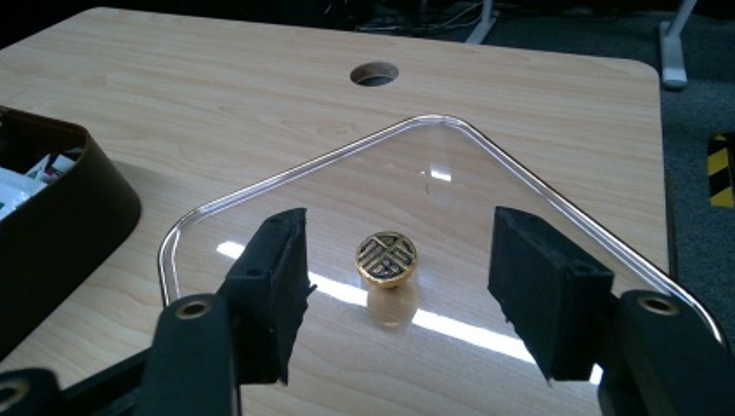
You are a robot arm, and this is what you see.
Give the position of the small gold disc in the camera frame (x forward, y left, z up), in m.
[0.199, -0.011, -0.027]
